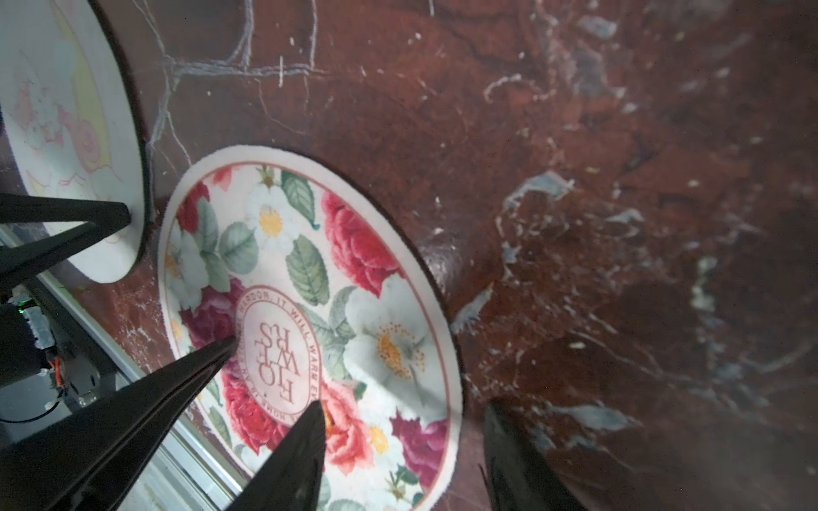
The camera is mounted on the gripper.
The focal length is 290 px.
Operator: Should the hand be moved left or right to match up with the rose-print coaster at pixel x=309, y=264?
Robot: Left.
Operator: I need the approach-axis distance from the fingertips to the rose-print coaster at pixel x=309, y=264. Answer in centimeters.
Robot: Close to 3.8 centimeters.
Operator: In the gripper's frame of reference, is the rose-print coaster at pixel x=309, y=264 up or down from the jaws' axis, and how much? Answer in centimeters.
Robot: Shift 3.2 centimeters up.
